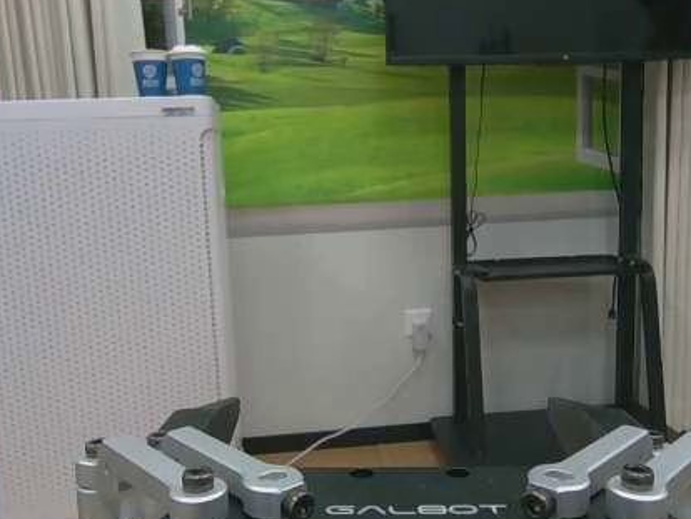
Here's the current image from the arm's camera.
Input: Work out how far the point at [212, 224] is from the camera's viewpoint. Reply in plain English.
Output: From the lens, the point at [212, 224] is about 4.9 ft away.
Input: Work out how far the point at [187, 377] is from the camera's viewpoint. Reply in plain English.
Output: From the lens, the point at [187, 377] is about 5.0 ft away.
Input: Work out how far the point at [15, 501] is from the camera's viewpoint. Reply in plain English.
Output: From the lens, the point at [15, 501] is about 5.0 ft away.
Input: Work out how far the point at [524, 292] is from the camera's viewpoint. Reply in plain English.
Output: From the lens, the point at [524, 292] is about 6.9 ft away.
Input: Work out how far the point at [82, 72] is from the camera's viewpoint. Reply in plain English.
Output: From the lens, the point at [82, 72] is about 5.7 ft away.
